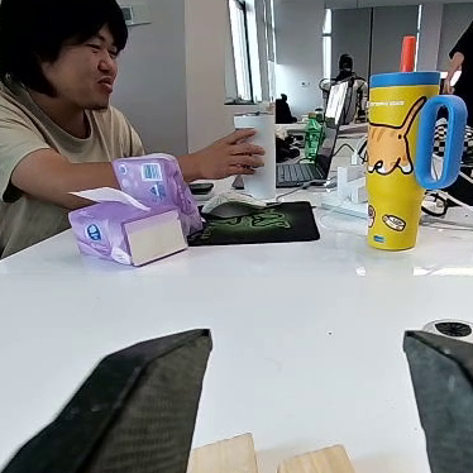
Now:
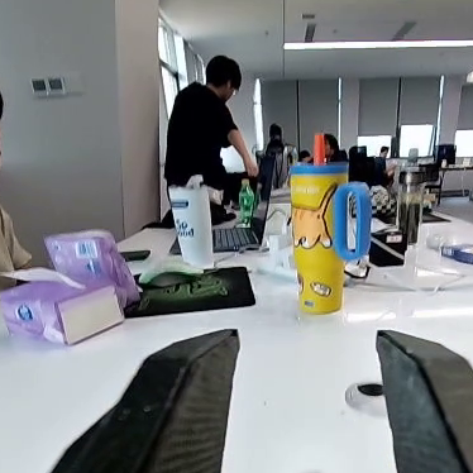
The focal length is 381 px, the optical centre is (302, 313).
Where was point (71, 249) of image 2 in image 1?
[137, 172]
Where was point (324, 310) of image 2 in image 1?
[395, 247]
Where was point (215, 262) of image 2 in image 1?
[278, 196]
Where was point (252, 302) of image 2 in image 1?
[315, 237]
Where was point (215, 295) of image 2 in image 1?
[277, 228]
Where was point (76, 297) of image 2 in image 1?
[141, 219]
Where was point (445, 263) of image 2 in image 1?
out of view
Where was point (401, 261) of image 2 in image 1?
out of view
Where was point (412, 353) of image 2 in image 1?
on the gripper
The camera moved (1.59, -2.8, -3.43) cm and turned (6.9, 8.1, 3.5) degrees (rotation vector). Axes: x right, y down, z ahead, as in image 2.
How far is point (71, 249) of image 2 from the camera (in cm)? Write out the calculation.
Match in image 1: (137, 172)
Lens distortion: small
Without the rotation = (137, 172) rotated by (-6.9, -8.1, -3.5) degrees = (68, 226)
Shift in y = 226 - 249 = -23 px
Pixels from centre = 226 - 313 = -87 px
Depth = (focal length * move down - pixels from centre * move ahead) / shift = (381 * (-2.8) - (-87) * (-3.43)) / (-23) = (-1066.8 - 298.41) / (-23) = -1365.21 / (-23) = 59.4 cm
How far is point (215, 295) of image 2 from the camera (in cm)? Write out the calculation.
Match in image 1: (277, 228)
Lens distortion: small
Without the rotation = (277, 228) rotated by (-6.9, -8.1, -3.5) degrees = (219, 277)
Shift in y = 277 - 295 = -18 px
Pixels from centre = 277 - 313 = -36 px
Depth = (focal length * move down - pixels from centre * move ahead) / shift = (381 * (-2.8) - (-36) * (-3.43)) / (-18) = (-1066.8 - 123.48) / (-18) = -1190.28 / (-18) = 66.1 cm
